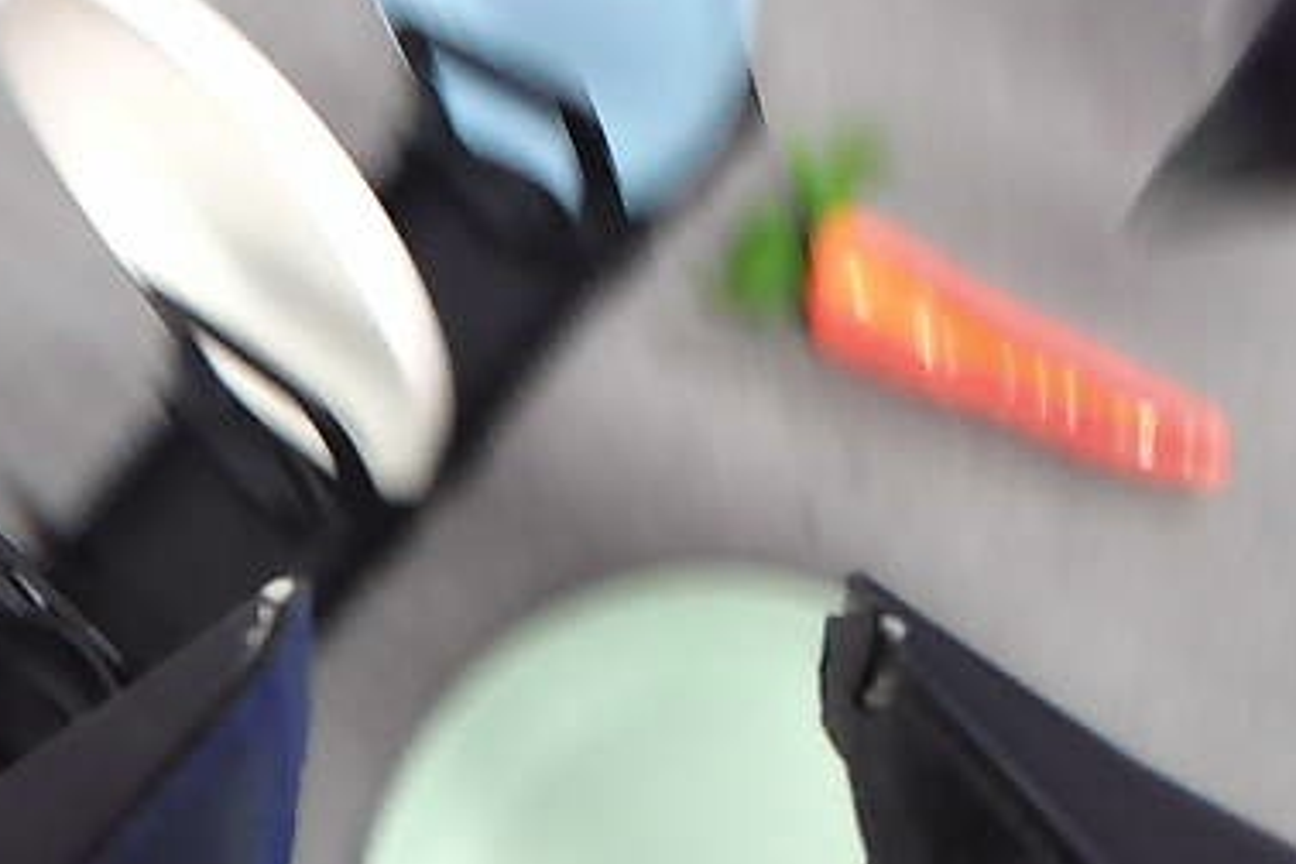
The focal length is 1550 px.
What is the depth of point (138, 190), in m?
0.562
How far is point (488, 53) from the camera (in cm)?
57.4
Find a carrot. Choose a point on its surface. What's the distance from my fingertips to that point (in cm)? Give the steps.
Where the fingertips would meet: pixel (572, 632), depth ≈ 13.3 cm
Carrot: pixel (896, 313), depth ≈ 51.6 cm
Ahead = object depth − fingertip depth = 51.6 − 13.3 = 38.3 cm
Right of the fingertips ≈ 10.7 cm
Down from the fingertips ≈ -2.8 cm
Straight-line distance = √(ahead² + right² + down²) = √(38.3² + 10.7² + (-2.8)²) = 39.9 cm
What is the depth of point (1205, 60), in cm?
57.3
